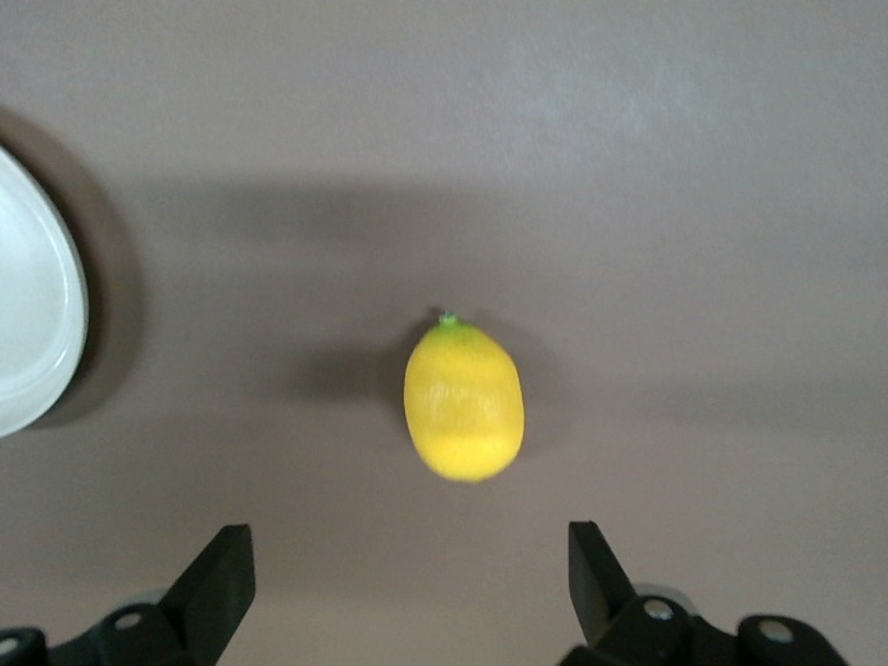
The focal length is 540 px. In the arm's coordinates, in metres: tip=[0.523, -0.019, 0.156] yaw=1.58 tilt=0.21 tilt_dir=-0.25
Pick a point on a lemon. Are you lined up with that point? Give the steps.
Lemon: pixel (464, 405)
Spot straight below the gripper: (434, 392)
Offset right in the image ~ 0.015 m
Offset up in the image ~ -0.006 m
Image right, in the arm's axes = (cos(yaw), sin(yaw)) = (cos(1.58), sin(1.58)) = (-0.009, 1.000)
Image up, in the arm's axes = (-sin(yaw), cos(yaw)) = (-1.000, -0.009)
Move = offset right * image right + offset up * image up = 0.015 * (-0.009, 1.000) + (-0.006) * (-1.000, -0.009) = (0.006, 0.015) m
New position = tip + move = (0.523, -0.019) + (0.006, 0.015) = (0.529, -0.004) m
Distance to move = sqrt(0.006**2 + 0.015**2) = 0.016 m
Lined up (within 0.02 m)? 0.016 < 0.02, so yes
